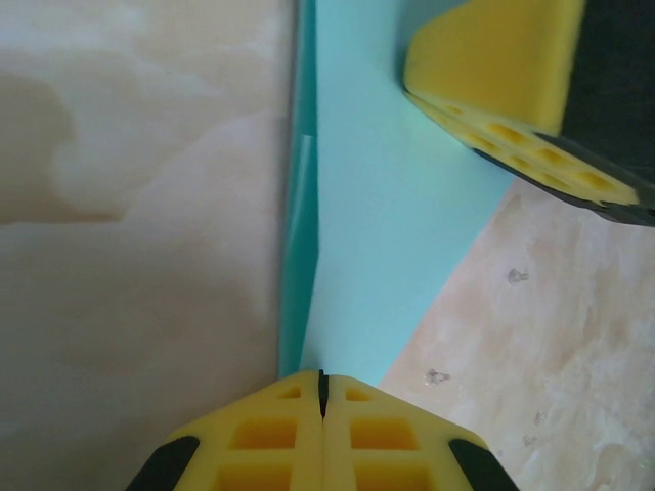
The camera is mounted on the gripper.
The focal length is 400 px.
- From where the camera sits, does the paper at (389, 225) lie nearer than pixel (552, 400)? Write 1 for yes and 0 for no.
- 1
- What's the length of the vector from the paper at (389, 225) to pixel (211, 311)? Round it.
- 5 cm.
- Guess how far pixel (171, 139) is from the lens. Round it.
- 8 cm.
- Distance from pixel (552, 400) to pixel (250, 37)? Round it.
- 19 cm.
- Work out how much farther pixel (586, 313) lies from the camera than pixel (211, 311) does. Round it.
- 11 cm.
